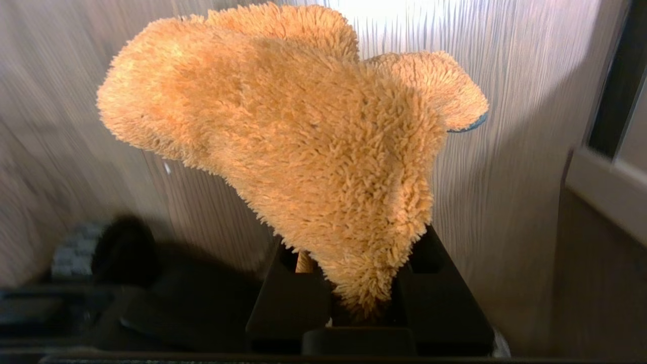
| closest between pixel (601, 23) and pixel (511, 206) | pixel (601, 23) |
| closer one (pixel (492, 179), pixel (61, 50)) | pixel (61, 50) |
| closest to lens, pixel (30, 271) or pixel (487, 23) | pixel (487, 23) |
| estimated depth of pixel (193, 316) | 37.3 cm |
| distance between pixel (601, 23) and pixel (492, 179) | 22.9 cm |
